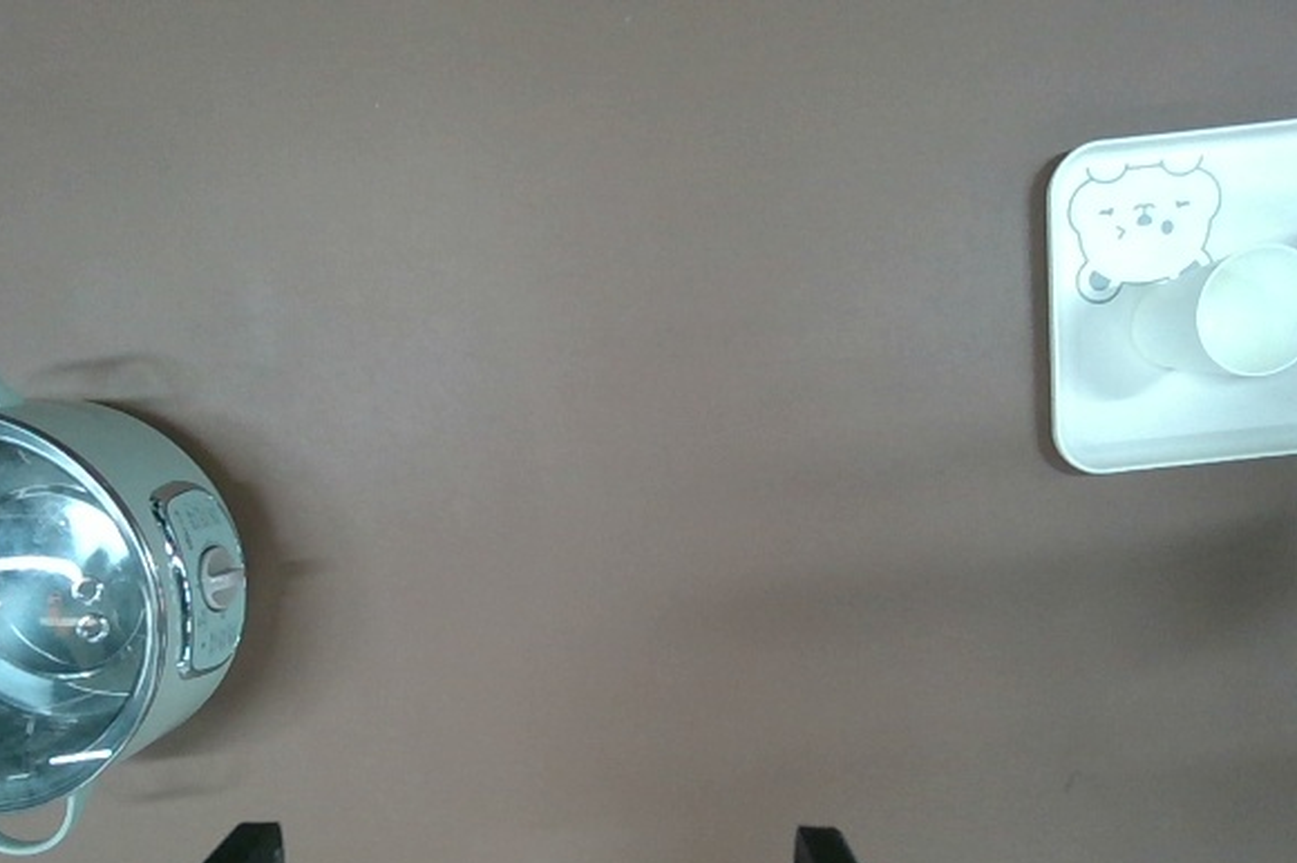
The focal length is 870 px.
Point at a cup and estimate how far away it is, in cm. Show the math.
Pixel: (1224, 318)
Opposite edges: (1216, 262), (1216, 374)
Apparent span = 374 - 262 = 112 px
Real span ≈ 6.6 cm
Depth = focal length · real span / apparent span = 870 · 6.6 / 112 = 51.3 cm
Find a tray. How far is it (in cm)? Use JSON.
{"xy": [1146, 211], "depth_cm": 58.3}
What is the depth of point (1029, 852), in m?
0.653
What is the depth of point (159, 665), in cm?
50.5
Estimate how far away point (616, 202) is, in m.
0.589
